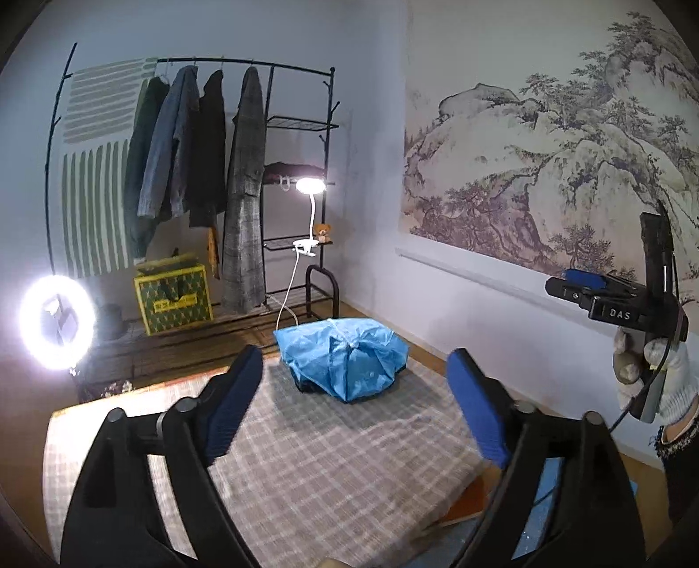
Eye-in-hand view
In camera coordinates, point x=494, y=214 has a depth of 1024mm.
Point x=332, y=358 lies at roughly 672mm from the camera.
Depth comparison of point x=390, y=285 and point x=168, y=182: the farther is point x=390, y=285.
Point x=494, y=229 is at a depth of 1041mm.
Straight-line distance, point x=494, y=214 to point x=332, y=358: 887mm.
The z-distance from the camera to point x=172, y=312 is 976mm.
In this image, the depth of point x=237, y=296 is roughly 1034mm.
